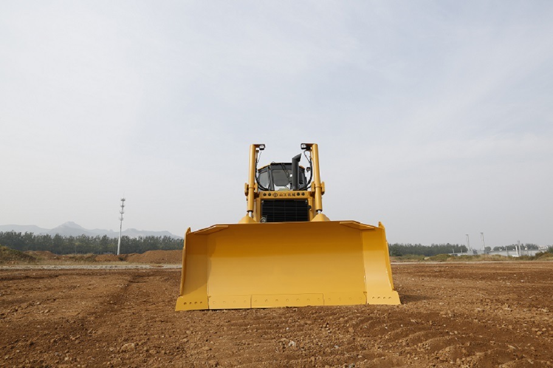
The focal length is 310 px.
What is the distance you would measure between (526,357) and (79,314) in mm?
5227

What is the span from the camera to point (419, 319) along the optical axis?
366cm

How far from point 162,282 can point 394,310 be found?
290 inches

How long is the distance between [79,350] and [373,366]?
265cm

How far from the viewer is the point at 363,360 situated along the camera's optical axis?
254 centimetres

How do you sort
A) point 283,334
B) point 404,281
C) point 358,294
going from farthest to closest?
1. point 404,281
2. point 358,294
3. point 283,334

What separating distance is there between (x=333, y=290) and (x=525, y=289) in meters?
4.61

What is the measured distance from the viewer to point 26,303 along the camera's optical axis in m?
5.57

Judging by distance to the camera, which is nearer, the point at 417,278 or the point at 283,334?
the point at 283,334

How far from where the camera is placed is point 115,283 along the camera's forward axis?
357 inches

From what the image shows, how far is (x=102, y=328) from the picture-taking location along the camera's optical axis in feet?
12.3

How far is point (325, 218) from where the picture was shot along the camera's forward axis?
566 centimetres

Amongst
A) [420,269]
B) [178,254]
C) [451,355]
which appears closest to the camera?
[451,355]

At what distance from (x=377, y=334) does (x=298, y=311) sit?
1434 mm

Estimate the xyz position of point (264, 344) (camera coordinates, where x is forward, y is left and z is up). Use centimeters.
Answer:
(303, 12, -154)

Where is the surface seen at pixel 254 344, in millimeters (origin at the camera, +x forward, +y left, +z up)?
(3039, 209, -1550)

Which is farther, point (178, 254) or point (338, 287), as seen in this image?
point (178, 254)

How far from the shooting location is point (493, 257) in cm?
3400

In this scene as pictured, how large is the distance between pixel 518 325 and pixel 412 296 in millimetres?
2361

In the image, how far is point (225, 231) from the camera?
5.22 metres

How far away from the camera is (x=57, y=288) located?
25.8 ft

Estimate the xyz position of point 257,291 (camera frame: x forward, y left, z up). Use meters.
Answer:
(4.86, 0.29, -1.67)

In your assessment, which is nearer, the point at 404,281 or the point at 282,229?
the point at 282,229
